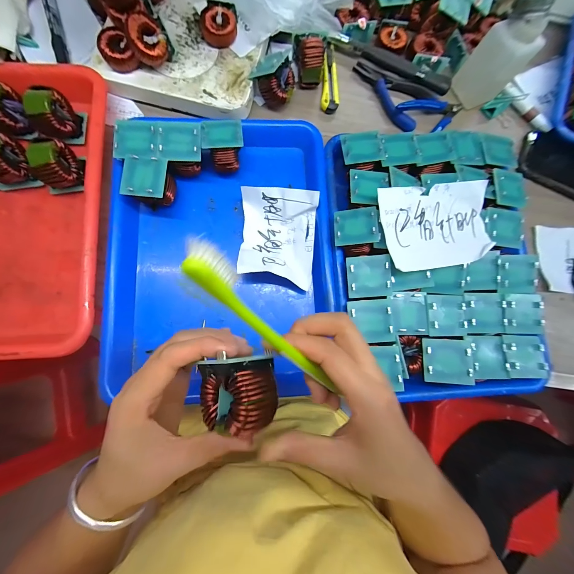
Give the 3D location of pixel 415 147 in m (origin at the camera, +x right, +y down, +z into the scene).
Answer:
(0.155, -0.168, 0.304)

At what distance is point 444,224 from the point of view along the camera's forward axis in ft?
0.950

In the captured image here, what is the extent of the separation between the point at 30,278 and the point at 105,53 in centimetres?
27.8

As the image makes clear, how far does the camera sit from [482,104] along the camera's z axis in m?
0.392

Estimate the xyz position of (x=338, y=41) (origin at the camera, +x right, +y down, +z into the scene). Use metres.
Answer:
(0.075, -0.358, 0.368)

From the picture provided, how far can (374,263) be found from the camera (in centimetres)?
27.4

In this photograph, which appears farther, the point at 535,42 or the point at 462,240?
the point at 535,42

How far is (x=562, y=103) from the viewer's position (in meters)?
0.384

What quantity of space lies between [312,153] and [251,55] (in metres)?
0.157

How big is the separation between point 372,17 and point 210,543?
2.103ft

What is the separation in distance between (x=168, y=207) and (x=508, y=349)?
16.85 inches

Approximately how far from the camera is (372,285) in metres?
0.274

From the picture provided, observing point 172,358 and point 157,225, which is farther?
point 157,225

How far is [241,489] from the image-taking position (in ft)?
0.668

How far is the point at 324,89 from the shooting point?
1.176ft

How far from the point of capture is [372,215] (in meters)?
0.279

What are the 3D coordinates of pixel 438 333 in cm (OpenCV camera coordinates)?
(16.1, 4.9, 26.8)

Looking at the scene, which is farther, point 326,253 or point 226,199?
point 226,199

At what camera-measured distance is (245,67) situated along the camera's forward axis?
0.333 metres

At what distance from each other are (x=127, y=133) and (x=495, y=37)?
1.562ft

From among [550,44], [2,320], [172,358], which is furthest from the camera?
[550,44]

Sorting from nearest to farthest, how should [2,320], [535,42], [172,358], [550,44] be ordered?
1. [172,358]
2. [2,320]
3. [535,42]
4. [550,44]

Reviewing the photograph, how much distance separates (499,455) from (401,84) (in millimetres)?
687
